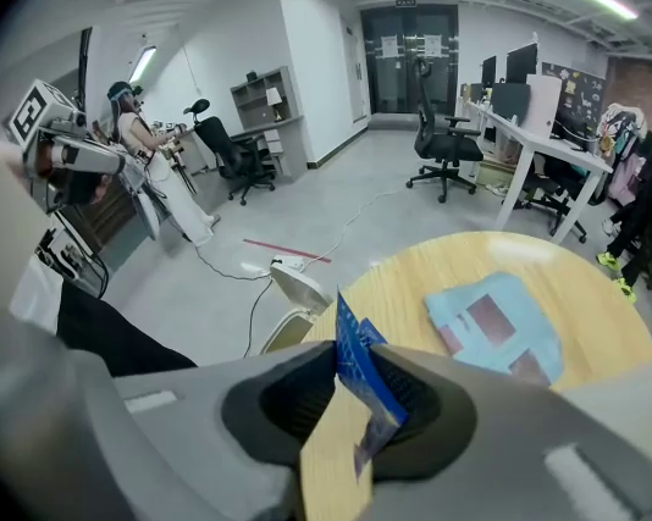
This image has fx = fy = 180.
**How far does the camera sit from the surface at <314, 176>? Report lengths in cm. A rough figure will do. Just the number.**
211

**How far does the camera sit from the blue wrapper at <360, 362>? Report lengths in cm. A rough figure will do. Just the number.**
9

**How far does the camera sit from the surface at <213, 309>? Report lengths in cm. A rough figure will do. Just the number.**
117

